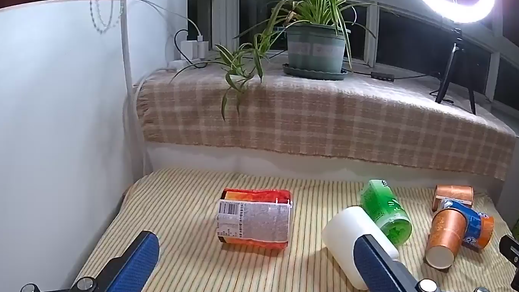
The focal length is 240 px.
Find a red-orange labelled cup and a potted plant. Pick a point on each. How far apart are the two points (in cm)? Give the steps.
Red-orange labelled cup: at (255, 219), depth ≈ 29.1 cm
Potted plant: at (316, 47), depth ≈ 42.4 cm
Offset in the image plane ≈ 33.6 cm
Depth offset = 42.4 - 29.1 = 13.3 cm
Straight-line distance = √(offset in the image plane² + depth offset²) = √(33.6² + 13.3²) = 36.1 cm
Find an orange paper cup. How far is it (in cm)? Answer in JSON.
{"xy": [446, 236], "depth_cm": 25.1}
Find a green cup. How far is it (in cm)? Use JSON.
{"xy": [386, 211], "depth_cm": 30.0}
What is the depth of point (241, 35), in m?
1.010
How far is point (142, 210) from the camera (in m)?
0.391
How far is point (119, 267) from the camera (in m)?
0.072
